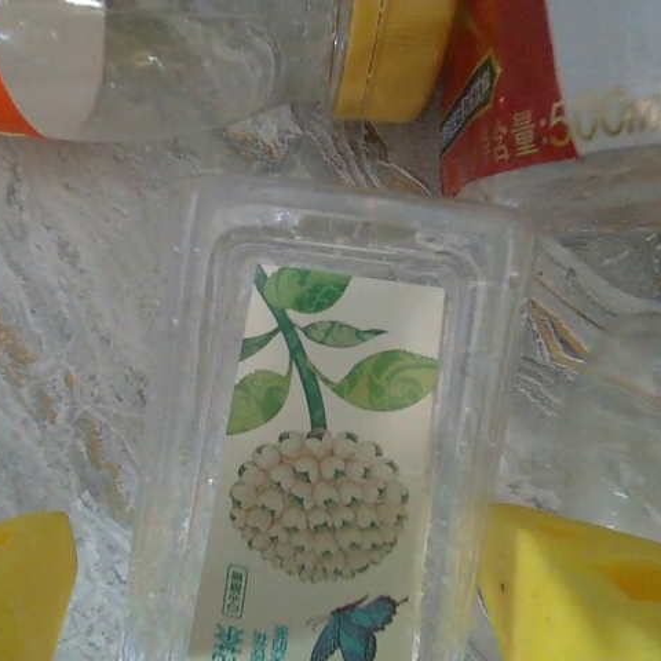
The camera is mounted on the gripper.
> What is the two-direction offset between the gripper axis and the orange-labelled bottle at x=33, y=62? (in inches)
Left 1.6 inches, then up 2.9 inches.
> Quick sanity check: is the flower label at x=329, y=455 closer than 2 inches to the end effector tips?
Yes.
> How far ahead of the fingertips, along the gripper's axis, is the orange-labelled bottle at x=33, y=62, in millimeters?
30 millimeters.
